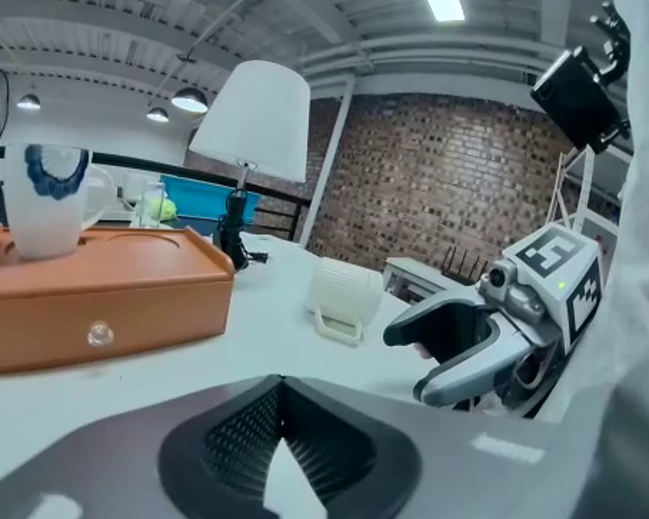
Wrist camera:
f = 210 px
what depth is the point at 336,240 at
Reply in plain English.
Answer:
The estimated depth of the point at 336,240 from the camera is 2479 mm.
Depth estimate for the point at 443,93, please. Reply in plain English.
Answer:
The point at 443,93 sits 1757 mm from the camera.
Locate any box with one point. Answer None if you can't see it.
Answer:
82,290
